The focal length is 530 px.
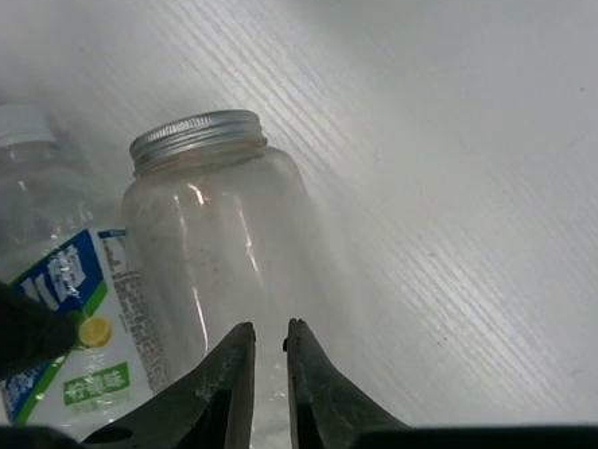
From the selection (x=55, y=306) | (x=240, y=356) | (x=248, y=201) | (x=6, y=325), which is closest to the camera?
(x=240, y=356)

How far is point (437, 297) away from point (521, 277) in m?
0.040

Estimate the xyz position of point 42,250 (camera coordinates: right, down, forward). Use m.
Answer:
(-0.093, 0.009, 0.191)

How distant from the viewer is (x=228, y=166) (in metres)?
0.212

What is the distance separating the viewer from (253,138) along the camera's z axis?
215 millimetres

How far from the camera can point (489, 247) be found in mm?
245

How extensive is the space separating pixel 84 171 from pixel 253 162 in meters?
0.089

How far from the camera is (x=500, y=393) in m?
0.244

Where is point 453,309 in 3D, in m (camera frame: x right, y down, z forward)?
(0.071, 0.039, 0.245)

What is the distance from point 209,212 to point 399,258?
0.091 metres

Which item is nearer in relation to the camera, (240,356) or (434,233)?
(240,356)

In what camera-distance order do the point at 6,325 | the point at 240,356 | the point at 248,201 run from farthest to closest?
the point at 248,201, the point at 6,325, the point at 240,356

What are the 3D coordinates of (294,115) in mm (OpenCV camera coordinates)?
(-2, -50, 249)

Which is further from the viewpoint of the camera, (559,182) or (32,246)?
(559,182)

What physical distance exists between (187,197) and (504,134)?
0.144m

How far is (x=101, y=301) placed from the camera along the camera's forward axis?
19.5cm

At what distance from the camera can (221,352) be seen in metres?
0.115

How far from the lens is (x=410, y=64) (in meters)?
0.247

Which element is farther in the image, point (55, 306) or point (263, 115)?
point (263, 115)

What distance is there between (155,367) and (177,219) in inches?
2.29

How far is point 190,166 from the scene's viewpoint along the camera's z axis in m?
0.203

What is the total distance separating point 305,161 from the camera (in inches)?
9.80

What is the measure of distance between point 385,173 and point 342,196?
0.073ft
